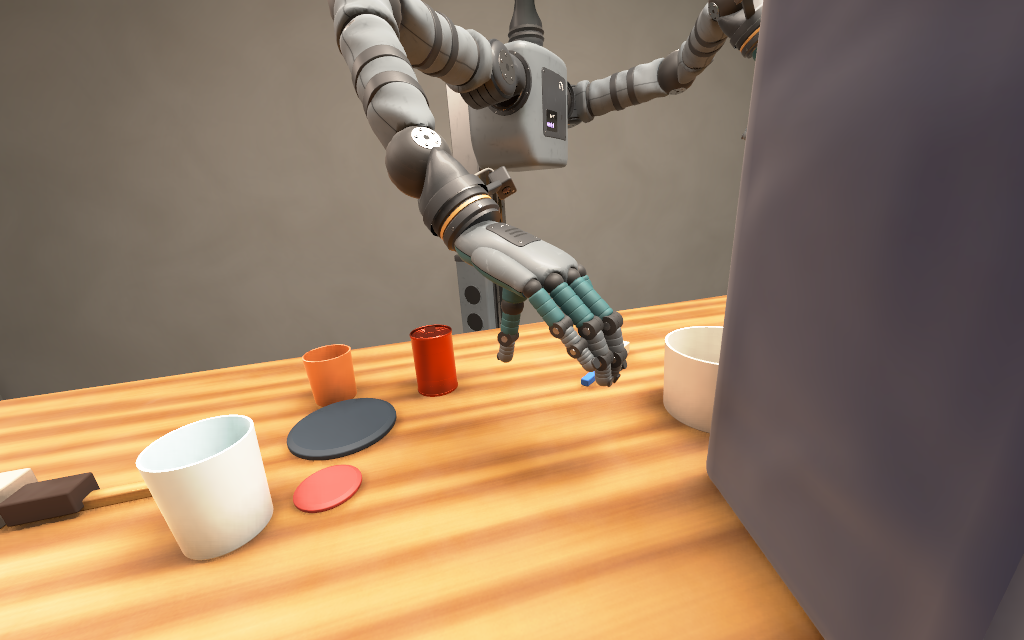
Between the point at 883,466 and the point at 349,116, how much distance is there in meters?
2.026

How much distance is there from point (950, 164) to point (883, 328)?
0.065 metres

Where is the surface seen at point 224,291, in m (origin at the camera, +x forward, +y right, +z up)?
(1.772, -1.333, 0.132)

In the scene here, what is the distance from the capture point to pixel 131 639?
0.229 metres

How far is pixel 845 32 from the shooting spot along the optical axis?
17.4cm

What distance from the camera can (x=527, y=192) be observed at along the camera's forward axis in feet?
6.604

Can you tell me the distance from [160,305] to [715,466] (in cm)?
225.3

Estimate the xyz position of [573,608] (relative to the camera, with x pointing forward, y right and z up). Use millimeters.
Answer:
(231, 37, -174)

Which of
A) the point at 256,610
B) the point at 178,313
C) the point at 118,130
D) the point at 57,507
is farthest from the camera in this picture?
the point at 178,313

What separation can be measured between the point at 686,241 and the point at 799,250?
7.822 feet

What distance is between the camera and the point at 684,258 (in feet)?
7.839

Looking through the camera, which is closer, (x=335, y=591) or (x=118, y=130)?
(x=335, y=591)

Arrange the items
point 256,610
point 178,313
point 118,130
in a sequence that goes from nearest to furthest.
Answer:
point 256,610
point 118,130
point 178,313

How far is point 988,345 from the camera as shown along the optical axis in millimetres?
126

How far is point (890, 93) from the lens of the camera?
0.152 metres

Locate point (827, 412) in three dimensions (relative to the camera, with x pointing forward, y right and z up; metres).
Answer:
(0.195, 0.161, -0.047)

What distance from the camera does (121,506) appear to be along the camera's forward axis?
335 mm

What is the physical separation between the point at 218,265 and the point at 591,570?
81.55 inches

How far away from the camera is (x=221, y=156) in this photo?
162.5cm

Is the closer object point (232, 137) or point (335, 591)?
point (335, 591)

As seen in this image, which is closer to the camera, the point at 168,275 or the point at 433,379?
the point at 433,379

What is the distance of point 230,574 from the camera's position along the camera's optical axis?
0.266 metres

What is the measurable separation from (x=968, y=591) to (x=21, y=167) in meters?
2.540
